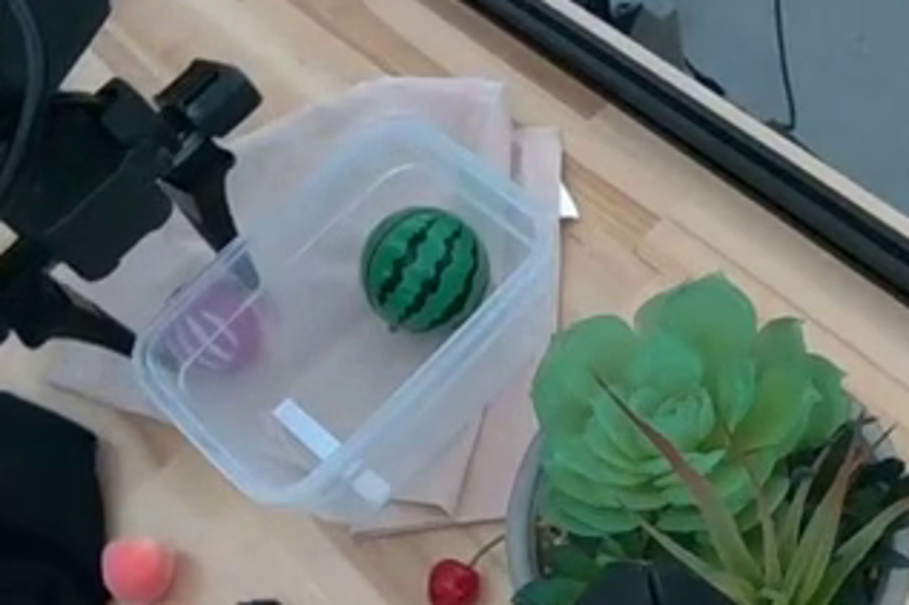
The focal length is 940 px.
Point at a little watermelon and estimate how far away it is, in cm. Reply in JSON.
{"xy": [420, 265], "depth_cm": 43.1}
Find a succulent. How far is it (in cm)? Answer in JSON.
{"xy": [703, 420], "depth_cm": 27.8}
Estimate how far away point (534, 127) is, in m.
0.522
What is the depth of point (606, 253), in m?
0.485
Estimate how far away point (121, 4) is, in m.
0.624
